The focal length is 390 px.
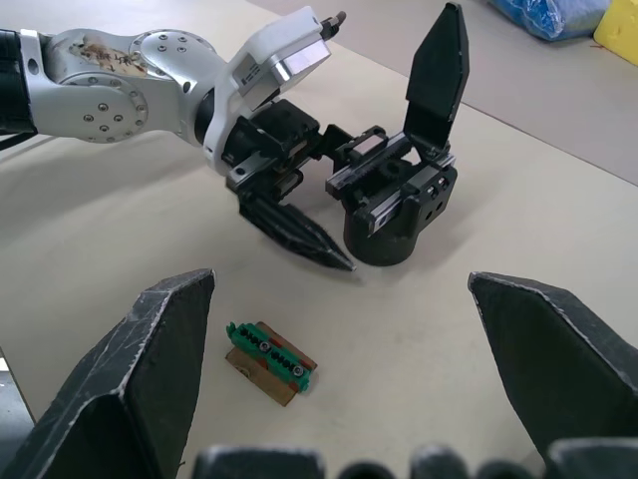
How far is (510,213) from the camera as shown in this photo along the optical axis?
26.9cm

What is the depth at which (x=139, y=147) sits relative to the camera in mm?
309

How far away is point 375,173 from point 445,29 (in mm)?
76

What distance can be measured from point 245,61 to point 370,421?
0.183 meters

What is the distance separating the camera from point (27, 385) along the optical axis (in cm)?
18.9

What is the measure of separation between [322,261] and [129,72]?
0.161 meters

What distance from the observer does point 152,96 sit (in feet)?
0.789

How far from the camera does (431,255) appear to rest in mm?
245

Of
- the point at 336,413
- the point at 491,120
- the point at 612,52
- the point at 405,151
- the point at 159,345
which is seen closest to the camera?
the point at 159,345

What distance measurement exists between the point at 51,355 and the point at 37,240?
0.086 meters

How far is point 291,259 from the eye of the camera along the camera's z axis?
241mm

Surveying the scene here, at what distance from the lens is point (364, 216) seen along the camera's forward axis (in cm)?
19.8

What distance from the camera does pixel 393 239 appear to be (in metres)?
0.222

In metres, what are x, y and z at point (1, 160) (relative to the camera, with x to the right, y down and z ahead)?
(-0.244, -0.059, 0.296)

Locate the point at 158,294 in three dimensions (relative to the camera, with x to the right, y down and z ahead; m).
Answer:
(-0.032, 0.012, 0.077)

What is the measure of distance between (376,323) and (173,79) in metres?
0.191

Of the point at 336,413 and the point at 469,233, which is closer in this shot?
the point at 336,413

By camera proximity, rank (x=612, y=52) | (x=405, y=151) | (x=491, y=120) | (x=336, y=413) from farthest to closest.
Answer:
(x=612, y=52), (x=491, y=120), (x=405, y=151), (x=336, y=413)

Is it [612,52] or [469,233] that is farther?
[612,52]

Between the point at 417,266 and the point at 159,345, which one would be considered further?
the point at 417,266

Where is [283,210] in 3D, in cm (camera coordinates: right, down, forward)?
(-2.1, -1.5, 22.4)

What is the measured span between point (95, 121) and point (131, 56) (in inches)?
1.78

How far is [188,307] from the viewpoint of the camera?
0.281ft
